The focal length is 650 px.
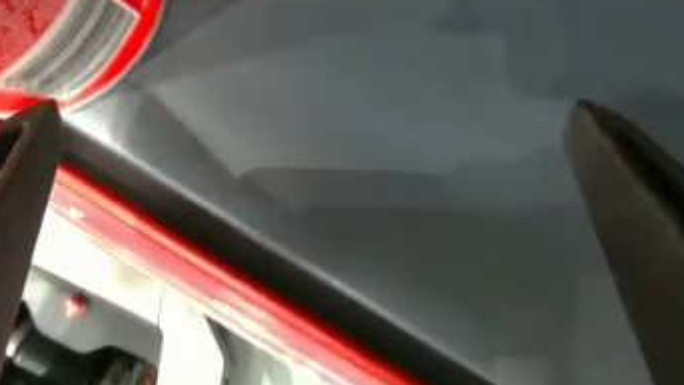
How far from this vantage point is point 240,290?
15.0cm

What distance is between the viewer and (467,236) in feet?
0.48

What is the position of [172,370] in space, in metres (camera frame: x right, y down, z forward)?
(-0.215, 0.223, 0.824)

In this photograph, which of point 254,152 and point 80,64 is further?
point 254,152

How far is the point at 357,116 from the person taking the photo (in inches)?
5.70

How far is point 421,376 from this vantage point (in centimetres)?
15.4

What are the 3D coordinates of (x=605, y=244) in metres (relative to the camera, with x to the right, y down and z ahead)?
(0.043, 0.008, 0.116)

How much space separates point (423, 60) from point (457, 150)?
21 mm

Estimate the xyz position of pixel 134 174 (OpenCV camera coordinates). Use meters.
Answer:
(-0.047, -0.004, 0.145)

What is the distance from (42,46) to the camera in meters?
0.10

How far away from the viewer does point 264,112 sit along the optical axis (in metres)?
0.14

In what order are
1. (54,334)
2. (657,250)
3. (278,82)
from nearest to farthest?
(657,250) → (278,82) → (54,334)

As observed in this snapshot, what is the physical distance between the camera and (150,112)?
0.468 ft

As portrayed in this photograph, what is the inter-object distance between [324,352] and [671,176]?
83 mm

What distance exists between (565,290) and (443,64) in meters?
0.05

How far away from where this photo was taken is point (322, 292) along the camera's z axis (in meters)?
0.15

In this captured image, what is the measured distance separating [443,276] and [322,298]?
27 mm

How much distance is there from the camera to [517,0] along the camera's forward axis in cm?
14.5

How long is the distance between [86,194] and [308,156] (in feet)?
0.17

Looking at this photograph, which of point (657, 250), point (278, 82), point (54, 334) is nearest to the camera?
point (657, 250)

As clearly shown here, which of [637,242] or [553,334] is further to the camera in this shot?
[553,334]

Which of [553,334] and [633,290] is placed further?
[553,334]
